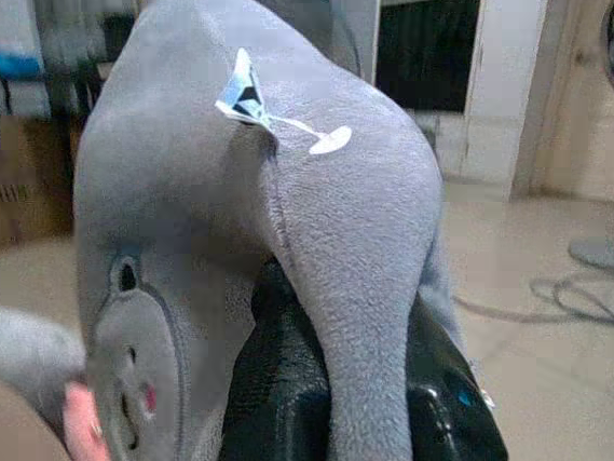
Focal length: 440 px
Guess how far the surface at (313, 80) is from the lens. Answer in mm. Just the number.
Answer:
100
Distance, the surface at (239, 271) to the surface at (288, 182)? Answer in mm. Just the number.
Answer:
30
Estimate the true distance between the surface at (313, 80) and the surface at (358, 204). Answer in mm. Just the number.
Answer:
42
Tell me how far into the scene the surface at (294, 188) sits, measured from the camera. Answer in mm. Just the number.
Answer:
74
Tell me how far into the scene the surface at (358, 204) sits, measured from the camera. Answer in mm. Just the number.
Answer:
71
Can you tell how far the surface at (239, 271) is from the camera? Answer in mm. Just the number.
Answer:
97
